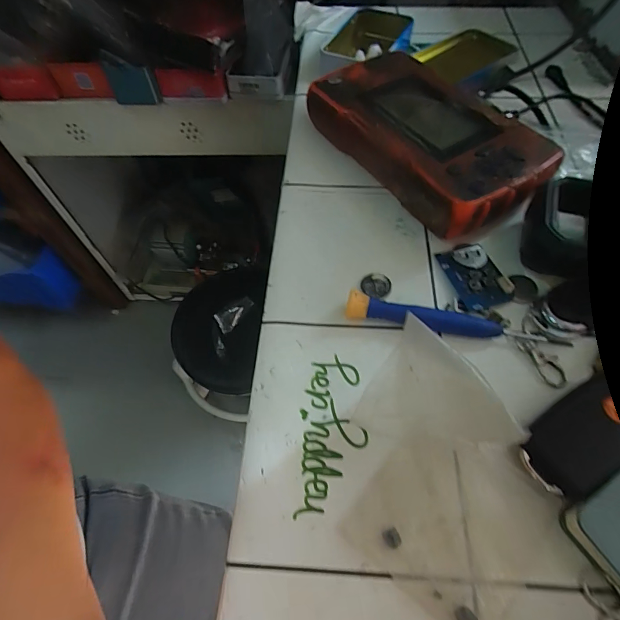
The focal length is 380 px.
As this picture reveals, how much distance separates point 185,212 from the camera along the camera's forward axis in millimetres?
1032

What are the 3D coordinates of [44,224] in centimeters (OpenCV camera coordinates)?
(-57.0, -18.4, 82.1)

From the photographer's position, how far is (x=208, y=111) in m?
0.60

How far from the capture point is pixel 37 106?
0.61m

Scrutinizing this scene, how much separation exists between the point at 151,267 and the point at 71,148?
0.39m

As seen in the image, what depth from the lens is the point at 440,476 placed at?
6.94 inches

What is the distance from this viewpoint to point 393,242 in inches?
10.11

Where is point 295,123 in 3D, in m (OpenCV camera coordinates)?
(-0.012, -0.161, 0.331)

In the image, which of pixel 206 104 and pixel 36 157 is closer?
pixel 206 104

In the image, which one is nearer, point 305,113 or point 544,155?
point 544,155

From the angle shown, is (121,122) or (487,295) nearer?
(487,295)

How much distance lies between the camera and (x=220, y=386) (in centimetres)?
73.9

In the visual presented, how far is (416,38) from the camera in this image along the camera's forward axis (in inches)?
15.65

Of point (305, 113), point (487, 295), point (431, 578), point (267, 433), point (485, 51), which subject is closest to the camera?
point (431, 578)

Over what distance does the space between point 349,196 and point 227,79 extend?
1.349 ft

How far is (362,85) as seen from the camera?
0.952ft

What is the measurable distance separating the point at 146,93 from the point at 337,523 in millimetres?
644

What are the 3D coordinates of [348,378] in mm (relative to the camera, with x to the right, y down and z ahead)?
(21, 37, 207)

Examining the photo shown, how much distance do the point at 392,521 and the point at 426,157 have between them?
208 millimetres

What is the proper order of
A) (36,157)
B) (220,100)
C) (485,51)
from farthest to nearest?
(36,157), (220,100), (485,51)

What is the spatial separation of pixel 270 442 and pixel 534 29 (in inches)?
19.89

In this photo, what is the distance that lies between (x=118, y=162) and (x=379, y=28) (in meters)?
0.71

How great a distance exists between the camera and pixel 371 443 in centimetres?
18.9
